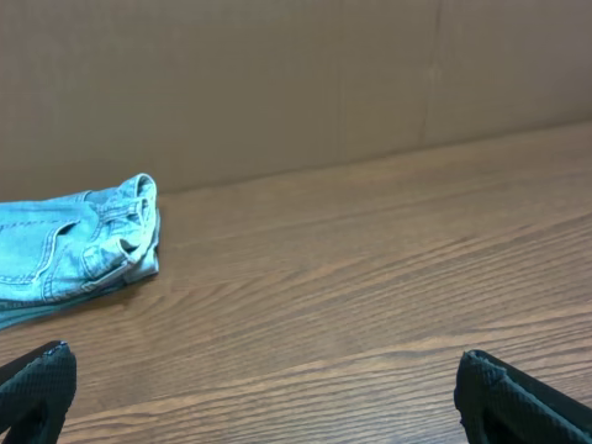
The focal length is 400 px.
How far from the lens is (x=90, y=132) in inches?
21.14

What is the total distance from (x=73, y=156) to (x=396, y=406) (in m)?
0.520

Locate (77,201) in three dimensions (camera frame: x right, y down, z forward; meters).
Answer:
(-0.284, -0.026, 0.500)

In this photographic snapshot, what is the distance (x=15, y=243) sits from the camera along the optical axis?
1.420ft

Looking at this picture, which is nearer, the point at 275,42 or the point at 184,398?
the point at 184,398

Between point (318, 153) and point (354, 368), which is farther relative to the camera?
point (318, 153)

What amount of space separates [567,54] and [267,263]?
59.7 centimetres

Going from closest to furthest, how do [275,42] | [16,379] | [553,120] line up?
[16,379] → [275,42] → [553,120]

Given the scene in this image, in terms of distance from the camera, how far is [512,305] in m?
0.350

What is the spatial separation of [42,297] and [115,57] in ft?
1.034

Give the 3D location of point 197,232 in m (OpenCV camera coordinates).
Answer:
(-0.124, 0.013, 0.497)

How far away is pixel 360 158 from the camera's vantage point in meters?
0.658

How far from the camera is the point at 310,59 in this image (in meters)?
0.556

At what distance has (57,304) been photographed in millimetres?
373

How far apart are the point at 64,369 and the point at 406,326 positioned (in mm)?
292

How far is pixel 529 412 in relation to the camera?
73 mm

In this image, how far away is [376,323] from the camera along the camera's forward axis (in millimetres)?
341

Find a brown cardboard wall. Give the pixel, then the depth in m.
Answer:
(242, 85), 0.551 m
